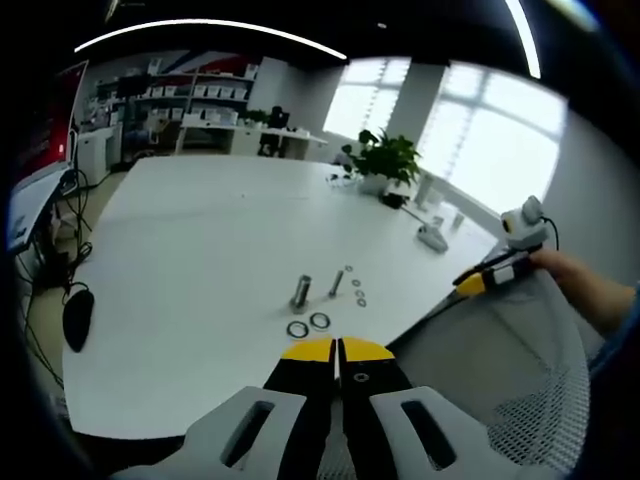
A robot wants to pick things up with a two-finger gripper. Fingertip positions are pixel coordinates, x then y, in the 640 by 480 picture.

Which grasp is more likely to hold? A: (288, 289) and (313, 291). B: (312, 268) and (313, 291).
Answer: A

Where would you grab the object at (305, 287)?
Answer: [[283, 295], [318, 290]]

